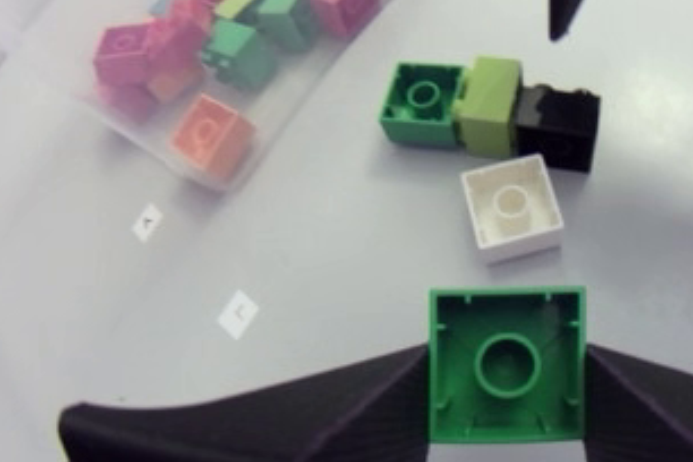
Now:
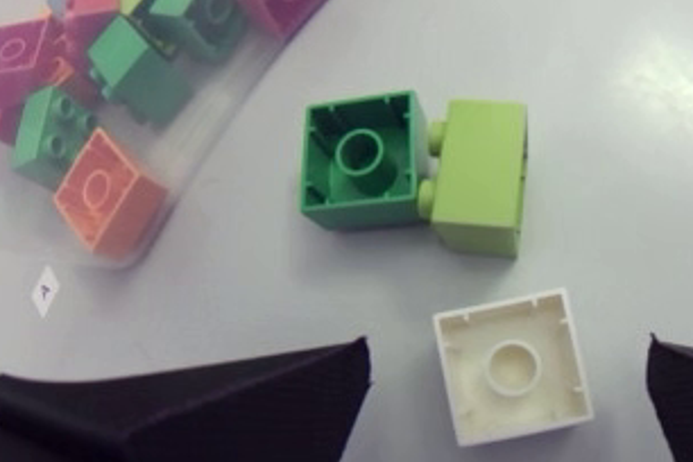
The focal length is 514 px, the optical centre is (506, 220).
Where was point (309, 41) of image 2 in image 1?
[365, 43]
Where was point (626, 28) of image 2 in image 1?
[579, 23]
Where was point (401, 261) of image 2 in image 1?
[440, 168]
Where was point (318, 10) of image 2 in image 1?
[370, 23]
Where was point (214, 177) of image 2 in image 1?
[301, 131]
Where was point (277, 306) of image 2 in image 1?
[352, 205]
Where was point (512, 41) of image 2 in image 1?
[504, 36]
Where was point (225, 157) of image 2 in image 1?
[309, 118]
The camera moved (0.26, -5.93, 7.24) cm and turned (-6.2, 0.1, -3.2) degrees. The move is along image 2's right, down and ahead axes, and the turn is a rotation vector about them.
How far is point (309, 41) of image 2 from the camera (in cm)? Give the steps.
Same point in image 1: (365, 43)
Lens distortion: too large to triangulate
Depth by eye ≈ 16.7 cm
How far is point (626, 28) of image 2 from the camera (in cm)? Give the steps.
Same point in image 1: (579, 23)
Lens distortion: too large to triangulate
Depth by eye ≈ 16.3 cm
